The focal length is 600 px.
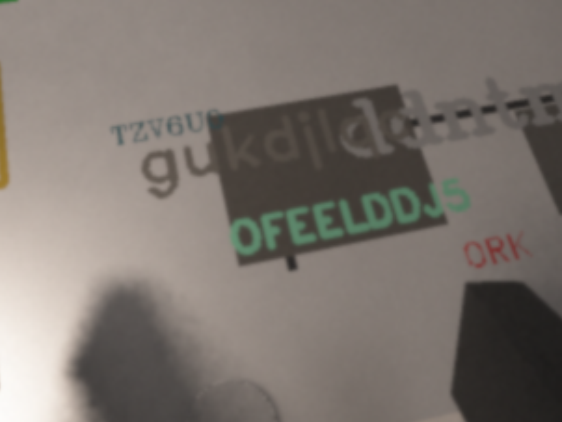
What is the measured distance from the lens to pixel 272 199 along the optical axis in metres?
0.14

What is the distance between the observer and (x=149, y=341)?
0.13 metres

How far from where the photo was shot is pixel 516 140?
0.521ft

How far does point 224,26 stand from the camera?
0.515 ft
